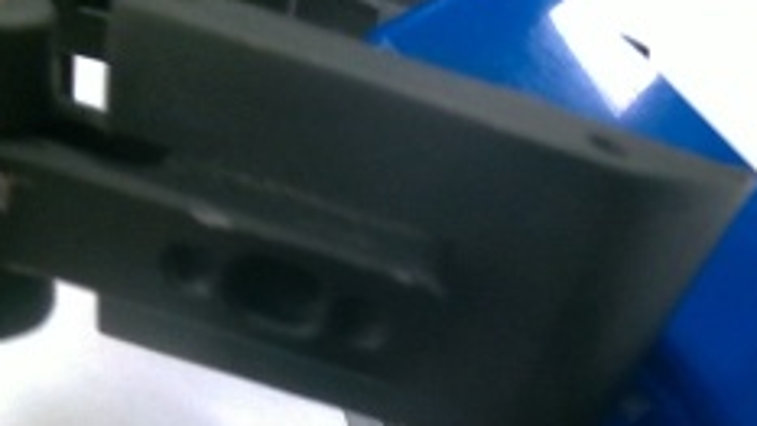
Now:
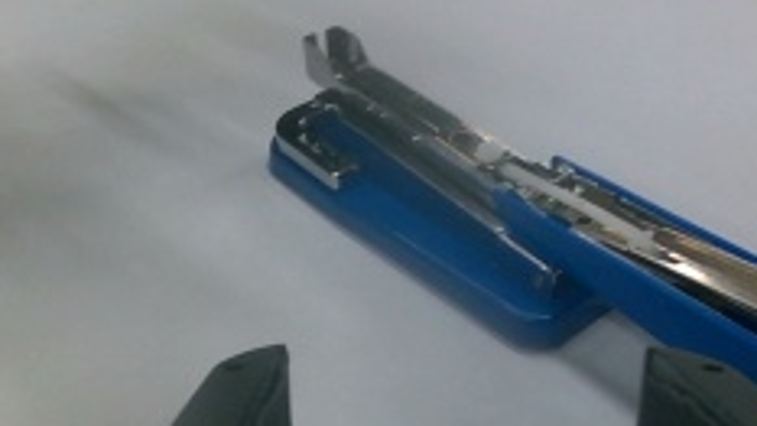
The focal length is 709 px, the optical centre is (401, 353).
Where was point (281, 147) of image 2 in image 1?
out of view
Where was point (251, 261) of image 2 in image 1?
out of view
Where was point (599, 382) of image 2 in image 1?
out of view
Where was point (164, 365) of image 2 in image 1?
out of view
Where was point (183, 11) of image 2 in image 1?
hidden
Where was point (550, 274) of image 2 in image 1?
out of view
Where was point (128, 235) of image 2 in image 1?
out of view
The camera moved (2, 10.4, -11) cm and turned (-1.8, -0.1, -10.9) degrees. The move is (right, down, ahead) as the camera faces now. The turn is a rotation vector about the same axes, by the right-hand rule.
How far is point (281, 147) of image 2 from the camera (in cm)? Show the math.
Match in image 1: out of view, so can't triangulate
Depth by eye ≈ 23.9 cm
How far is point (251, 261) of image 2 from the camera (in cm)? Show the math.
Match in image 1: out of view, so can't triangulate
Depth by eye ≈ 21.9 cm
